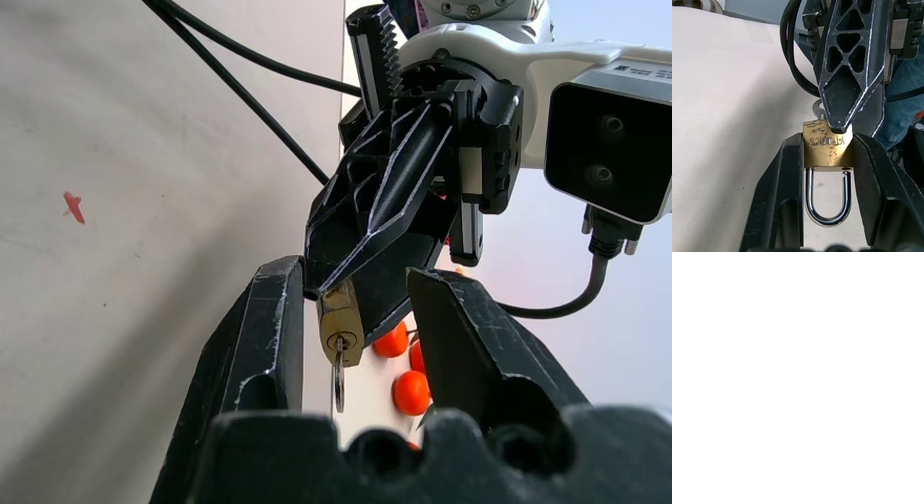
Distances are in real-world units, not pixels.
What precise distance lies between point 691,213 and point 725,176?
0.047 meters

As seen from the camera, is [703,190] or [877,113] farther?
[703,190]

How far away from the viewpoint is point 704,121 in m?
0.273

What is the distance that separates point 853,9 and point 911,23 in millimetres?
42

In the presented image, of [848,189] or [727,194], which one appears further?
[727,194]

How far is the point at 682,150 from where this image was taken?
0.765 ft

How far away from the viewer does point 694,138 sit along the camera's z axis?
0.819 feet

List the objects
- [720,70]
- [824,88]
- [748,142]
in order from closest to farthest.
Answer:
[824,88] → [748,142] → [720,70]

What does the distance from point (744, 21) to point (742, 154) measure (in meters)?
0.423

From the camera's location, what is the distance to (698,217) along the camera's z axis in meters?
0.190

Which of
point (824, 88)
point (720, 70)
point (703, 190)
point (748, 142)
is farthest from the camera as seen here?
point (720, 70)

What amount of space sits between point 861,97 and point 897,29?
6.1 centimetres

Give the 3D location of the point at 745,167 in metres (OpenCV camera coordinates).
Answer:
(-0.060, 0.048, 0.240)

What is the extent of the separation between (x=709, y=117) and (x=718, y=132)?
0.098 ft

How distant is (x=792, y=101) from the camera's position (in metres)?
0.360

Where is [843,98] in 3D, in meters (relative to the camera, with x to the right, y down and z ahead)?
(0.018, -0.011, 0.083)

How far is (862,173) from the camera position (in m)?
0.077

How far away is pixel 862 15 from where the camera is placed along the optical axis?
0.083 meters

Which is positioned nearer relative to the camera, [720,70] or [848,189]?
[848,189]

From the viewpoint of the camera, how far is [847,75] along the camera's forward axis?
0.082m

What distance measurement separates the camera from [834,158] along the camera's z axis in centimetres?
8.4

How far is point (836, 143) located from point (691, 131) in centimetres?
22.4

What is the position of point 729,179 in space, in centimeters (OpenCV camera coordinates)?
(-7.3, 5.8, 22.4)
